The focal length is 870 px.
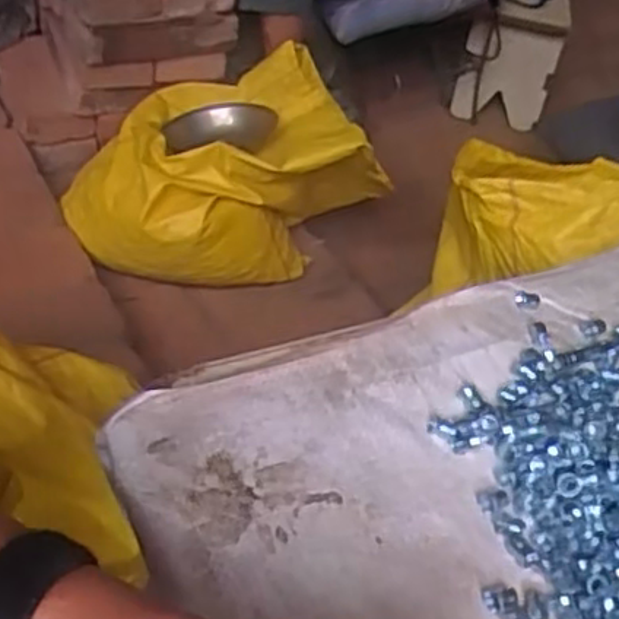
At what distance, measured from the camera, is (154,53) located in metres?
1.338

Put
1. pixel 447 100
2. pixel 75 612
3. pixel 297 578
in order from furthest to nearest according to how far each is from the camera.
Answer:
pixel 447 100 > pixel 297 578 > pixel 75 612

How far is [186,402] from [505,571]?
182 mm

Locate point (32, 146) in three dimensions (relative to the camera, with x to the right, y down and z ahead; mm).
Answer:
(-458, -269, 1417)

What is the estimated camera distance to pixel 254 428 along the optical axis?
1.526 feet

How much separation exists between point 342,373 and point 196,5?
3.194 ft

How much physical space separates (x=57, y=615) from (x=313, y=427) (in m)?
0.227

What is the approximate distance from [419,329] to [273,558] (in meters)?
0.187

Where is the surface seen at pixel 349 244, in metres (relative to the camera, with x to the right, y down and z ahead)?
(0.073, -0.119, 1.607)

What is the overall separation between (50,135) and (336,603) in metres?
1.168

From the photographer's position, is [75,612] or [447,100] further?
[447,100]

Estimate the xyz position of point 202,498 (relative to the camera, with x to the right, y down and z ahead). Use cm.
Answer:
(-5.2, 9.1, 42.2)

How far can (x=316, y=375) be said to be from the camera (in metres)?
0.501

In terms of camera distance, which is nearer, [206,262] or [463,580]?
[463,580]

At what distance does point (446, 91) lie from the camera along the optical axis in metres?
1.839

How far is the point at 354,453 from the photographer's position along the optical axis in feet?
1.540

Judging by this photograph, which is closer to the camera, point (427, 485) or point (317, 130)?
point (427, 485)

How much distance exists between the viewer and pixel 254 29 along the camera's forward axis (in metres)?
1.416

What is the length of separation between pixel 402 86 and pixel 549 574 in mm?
1483

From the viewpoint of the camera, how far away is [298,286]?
1378 millimetres

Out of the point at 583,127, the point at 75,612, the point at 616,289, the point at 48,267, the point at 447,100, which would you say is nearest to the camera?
the point at 75,612

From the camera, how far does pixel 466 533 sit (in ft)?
1.462

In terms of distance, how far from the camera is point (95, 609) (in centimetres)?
26.8
